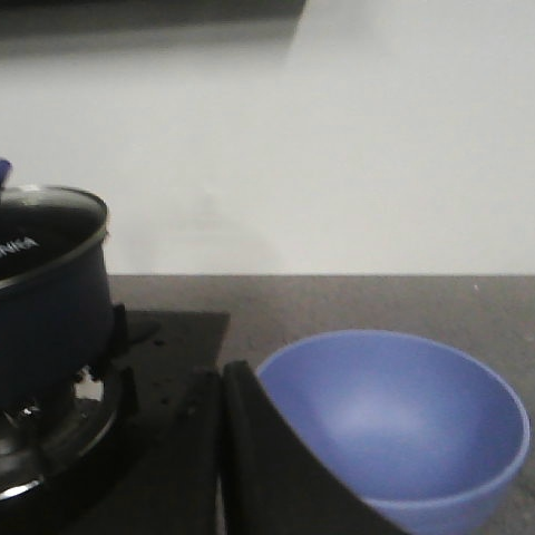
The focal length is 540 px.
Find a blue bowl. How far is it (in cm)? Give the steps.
Location: (416, 426)
Opposite edges: (312, 337), (501, 497)
Apparent span = √((501 - 312)² + (497 - 337)²) = 248 px
Real span ≈ 14.7 cm
Distance = focal length × real span / apparent span = 540 × 14.7 / 248 = 32.0 cm
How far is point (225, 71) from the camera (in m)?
0.561
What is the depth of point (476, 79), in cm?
54.5
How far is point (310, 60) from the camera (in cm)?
54.9
